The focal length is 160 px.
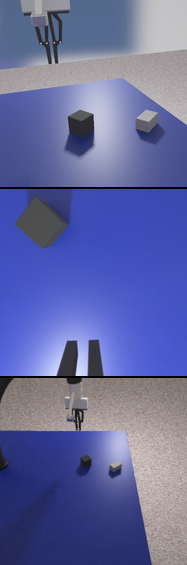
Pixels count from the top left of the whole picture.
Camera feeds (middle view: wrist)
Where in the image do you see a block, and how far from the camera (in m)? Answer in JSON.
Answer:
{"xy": [41, 223], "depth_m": 0.201}

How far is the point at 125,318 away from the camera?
0.948 feet

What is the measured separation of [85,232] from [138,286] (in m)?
0.126

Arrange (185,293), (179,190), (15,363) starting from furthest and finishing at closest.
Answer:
(15,363)
(185,293)
(179,190)

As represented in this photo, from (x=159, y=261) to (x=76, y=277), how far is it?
0.140 meters

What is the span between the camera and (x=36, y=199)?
193mm

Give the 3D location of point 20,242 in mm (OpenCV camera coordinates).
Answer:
(-117, -65, 251)

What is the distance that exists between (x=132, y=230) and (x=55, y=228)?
4.67 inches

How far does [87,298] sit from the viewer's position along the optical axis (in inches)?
10.94

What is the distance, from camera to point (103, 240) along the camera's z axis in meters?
0.250

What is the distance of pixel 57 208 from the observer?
23.7 cm

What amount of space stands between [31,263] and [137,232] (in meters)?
0.181

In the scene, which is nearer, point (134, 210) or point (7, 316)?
point (134, 210)

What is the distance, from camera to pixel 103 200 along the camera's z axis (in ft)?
0.767

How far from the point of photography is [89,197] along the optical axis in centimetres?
23.3

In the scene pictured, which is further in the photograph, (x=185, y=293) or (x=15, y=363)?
(x=15, y=363)

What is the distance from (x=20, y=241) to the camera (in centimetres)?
25.1

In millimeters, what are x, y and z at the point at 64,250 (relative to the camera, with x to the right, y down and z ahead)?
(-46, -53, 254)
